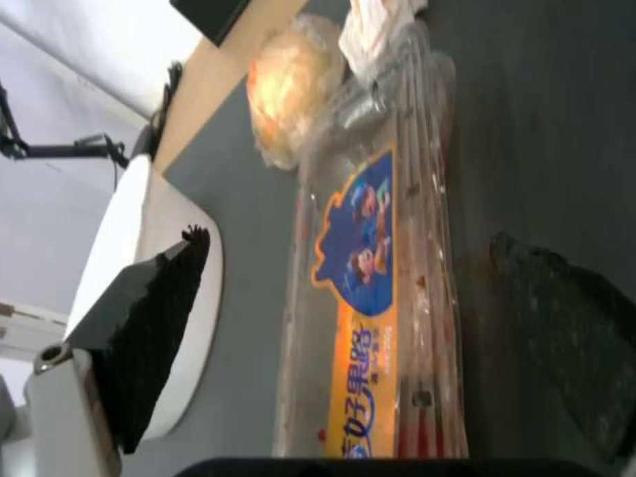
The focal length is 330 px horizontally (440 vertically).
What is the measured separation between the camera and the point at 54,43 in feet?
2.65

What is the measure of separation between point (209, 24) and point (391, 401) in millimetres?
598

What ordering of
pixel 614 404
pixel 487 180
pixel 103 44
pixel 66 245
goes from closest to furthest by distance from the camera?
pixel 614 404
pixel 487 180
pixel 103 44
pixel 66 245

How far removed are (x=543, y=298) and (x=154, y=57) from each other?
3.014 ft

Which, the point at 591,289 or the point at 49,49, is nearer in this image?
the point at 591,289

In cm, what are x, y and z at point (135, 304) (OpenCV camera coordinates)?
(-4.4, 1.2, 8.1)

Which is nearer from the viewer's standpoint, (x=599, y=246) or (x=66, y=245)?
(x=599, y=246)

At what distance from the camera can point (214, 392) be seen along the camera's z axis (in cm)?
29.4

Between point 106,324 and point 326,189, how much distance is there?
0.14 metres

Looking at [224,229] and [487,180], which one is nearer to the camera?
[487,180]

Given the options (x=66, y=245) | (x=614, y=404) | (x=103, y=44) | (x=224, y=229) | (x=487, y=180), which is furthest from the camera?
(x=66, y=245)

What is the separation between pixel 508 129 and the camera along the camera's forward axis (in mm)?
168

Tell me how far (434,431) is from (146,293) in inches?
3.94

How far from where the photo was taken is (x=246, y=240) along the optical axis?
0.32m

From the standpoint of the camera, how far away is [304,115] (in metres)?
0.26

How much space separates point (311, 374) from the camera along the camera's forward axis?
0.17 m

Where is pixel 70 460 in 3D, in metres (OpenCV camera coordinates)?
(-0.042, 0.028, 0.056)

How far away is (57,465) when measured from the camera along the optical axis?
5.6 cm

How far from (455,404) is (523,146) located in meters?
0.10

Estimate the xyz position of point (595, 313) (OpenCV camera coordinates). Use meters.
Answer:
(0.066, 0.013, 0.078)

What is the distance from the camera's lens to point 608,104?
13.9 cm

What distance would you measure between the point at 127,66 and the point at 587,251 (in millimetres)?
977

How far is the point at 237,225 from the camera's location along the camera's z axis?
0.34 meters
